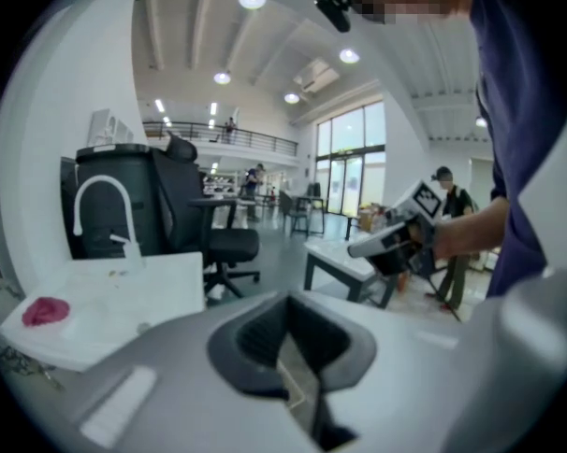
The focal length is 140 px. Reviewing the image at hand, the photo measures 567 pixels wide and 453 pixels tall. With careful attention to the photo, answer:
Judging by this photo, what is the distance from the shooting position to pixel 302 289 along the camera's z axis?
1.124 metres

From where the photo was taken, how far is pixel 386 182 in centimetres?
337.2

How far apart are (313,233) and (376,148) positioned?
3.745m

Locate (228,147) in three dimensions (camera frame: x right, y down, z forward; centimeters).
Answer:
(-223.8, -322.9, 505.7)

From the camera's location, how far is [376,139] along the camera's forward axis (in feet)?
11.983

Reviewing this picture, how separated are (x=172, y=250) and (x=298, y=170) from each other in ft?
22.386

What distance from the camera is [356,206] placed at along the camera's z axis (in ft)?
15.281

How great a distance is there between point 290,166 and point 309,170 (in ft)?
3.680

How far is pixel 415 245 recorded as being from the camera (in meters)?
0.188

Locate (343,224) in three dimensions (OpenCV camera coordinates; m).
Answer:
(1.793, -0.051, 3.983)

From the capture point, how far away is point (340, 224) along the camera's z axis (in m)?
3.939

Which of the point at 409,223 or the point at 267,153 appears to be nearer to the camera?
the point at 409,223

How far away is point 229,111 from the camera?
4.569 m

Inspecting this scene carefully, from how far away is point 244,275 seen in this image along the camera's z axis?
1.091 m

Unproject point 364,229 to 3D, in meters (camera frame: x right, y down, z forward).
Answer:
(2.263, 0.087, 3.614)

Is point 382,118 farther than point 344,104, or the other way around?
point 344,104

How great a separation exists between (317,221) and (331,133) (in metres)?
4.188

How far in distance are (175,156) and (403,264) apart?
3.720ft

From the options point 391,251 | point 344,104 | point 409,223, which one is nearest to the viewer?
point 409,223

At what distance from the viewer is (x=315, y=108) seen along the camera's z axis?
4633 millimetres

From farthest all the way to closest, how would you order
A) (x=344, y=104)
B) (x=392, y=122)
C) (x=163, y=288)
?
(x=344, y=104), (x=392, y=122), (x=163, y=288)

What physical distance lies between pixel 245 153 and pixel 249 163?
55.9cm
